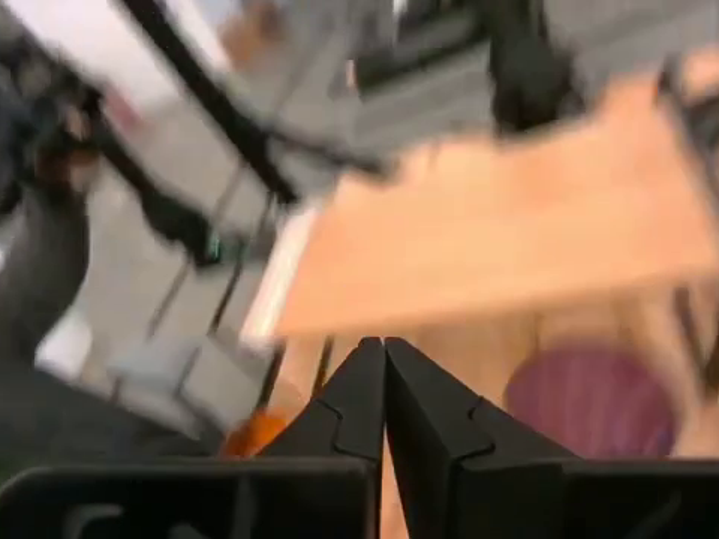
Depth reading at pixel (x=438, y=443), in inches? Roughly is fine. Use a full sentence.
Pixel (x=438, y=443) appears at a camera distance of 3 inches.
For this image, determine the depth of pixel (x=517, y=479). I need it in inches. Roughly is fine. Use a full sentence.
Measured from the camera, pixel (x=517, y=479) is 2 inches away.
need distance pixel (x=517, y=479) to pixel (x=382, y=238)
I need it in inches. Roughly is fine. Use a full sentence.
The estimated distance from pixel (x=382, y=238) to pixel (x=517, y=479) is 18 inches.
